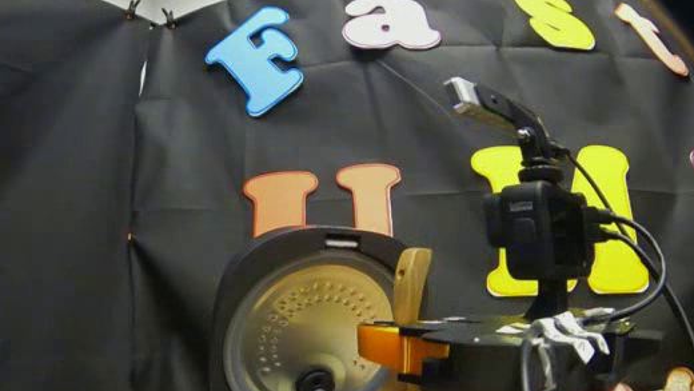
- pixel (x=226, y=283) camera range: 34.0 centimetres
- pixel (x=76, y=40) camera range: 87.9 centimetres
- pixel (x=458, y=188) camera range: 77.4 centimetres
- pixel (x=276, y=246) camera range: 35.3 centimetres
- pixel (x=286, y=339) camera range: 37.5 centimetres
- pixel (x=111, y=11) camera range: 101.5 centimetres
